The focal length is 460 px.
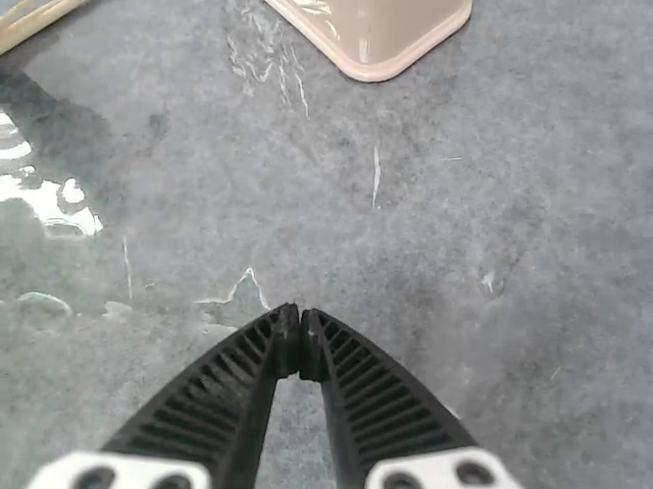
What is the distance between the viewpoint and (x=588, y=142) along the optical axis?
0.184 m

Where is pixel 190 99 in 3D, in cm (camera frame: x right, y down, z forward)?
(-6.1, -6.5, 21.6)

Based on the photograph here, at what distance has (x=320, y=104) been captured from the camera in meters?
0.206

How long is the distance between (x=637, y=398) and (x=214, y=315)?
0.483ft

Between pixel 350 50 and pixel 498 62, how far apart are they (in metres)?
0.065

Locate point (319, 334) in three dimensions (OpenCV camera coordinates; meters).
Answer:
(0.000, 0.024, 0.116)

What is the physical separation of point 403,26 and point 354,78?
0.096 feet

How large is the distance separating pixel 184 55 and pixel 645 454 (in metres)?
0.244

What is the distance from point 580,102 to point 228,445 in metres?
0.189

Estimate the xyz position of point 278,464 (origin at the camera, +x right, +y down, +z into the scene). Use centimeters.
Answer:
(-1.4, 7.6, 15.6)

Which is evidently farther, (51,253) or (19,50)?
(19,50)

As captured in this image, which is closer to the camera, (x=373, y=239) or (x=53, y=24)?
(x=373, y=239)

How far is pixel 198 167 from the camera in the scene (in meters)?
0.203

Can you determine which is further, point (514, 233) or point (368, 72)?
point (368, 72)

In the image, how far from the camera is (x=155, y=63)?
0.227 metres

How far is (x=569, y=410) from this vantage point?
0.151 metres

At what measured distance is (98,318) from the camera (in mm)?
184

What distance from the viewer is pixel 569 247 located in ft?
0.556

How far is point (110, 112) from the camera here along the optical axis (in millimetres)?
220

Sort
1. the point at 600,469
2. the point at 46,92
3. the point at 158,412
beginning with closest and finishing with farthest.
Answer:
1. the point at 158,412
2. the point at 600,469
3. the point at 46,92

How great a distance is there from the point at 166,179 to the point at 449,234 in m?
0.121

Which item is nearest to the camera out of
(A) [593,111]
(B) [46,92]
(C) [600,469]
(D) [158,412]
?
(D) [158,412]

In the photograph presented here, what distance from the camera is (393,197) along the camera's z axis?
186mm
